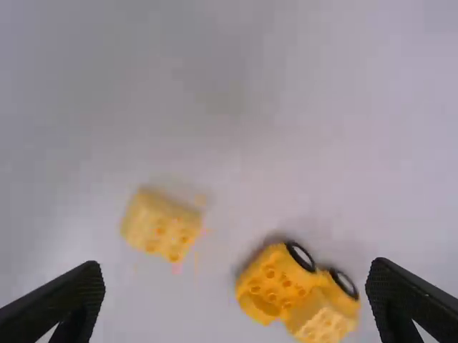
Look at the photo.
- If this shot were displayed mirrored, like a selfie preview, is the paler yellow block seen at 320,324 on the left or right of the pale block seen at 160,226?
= left
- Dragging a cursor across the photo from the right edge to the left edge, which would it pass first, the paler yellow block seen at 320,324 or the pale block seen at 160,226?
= the paler yellow block
